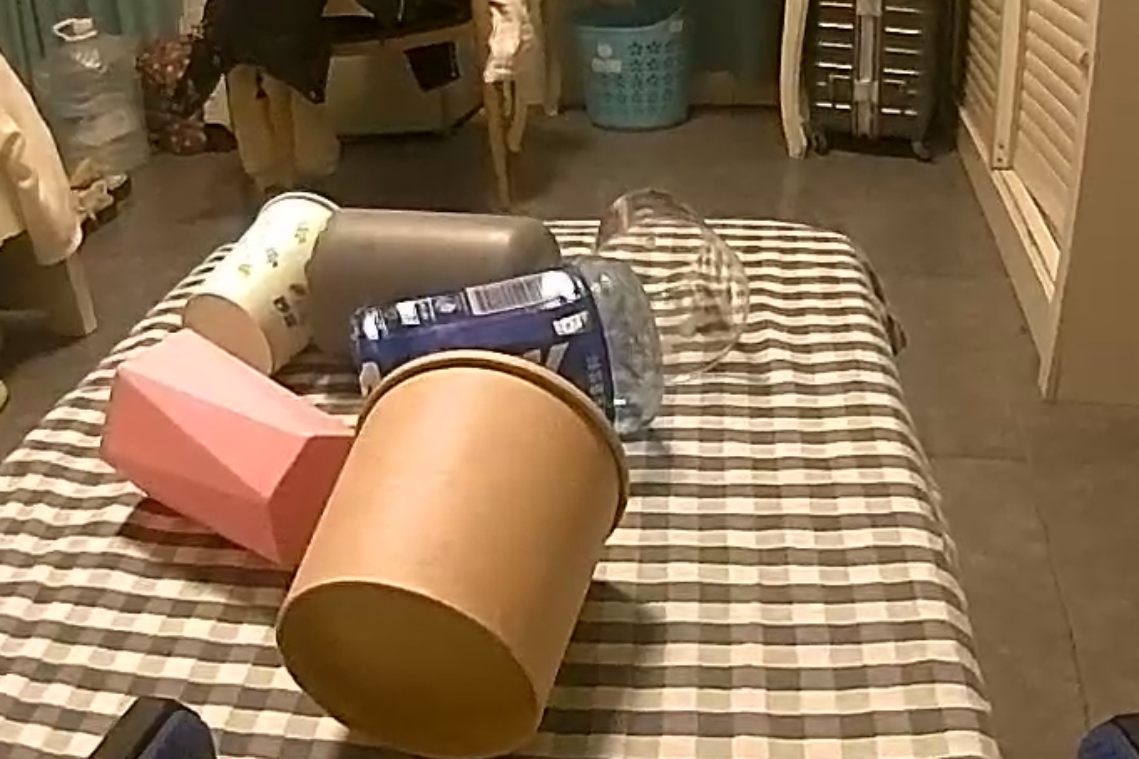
### Please tell me how long the brown cup at pixel (430, 607) is. A rough figure will do. Tell me briefly.
I'd guess 0.12 meters.

### 0.03 meters of clearance, enough for the brown cup at pixel (430, 607)? Answer yes or no.
no

### Is the brown cup at pixel (430, 607) or the paper cup at pixel (253, 306) the nearer one? Tell me briefly.
That's the brown cup.

